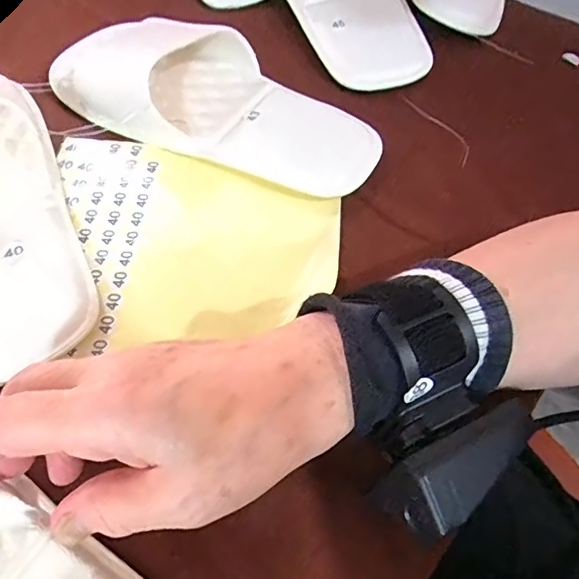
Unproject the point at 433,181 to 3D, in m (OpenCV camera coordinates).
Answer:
(0.090, -0.067, 0.312)

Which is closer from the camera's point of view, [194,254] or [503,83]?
[194,254]

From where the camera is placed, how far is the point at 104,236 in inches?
11.50

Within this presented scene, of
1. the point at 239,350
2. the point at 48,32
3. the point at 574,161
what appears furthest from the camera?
the point at 574,161

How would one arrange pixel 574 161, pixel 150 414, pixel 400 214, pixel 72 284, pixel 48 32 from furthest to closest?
pixel 574 161, pixel 48 32, pixel 400 214, pixel 72 284, pixel 150 414

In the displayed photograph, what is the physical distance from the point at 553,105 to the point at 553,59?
63mm

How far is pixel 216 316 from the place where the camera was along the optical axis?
26.5cm

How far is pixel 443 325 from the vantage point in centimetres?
19.2

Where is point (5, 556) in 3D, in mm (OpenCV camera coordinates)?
(-114, 107, 201)

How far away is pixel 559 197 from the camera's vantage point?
60.7cm

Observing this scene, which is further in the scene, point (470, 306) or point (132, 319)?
point (132, 319)

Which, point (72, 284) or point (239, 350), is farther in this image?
point (72, 284)

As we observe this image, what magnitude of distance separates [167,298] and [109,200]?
0.266 ft

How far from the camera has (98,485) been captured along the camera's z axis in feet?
0.59

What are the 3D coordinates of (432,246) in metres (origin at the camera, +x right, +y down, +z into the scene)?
(0.083, -0.025, 0.289)

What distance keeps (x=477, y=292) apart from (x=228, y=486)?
0.12 meters

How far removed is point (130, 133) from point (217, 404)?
23.3cm

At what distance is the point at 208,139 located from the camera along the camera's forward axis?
32.2cm

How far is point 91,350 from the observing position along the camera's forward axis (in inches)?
10.05

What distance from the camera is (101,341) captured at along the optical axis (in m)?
0.26

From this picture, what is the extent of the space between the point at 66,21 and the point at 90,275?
26.0 cm

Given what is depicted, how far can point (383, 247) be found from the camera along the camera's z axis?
0.29 metres

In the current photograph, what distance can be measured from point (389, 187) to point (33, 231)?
0.695 feet
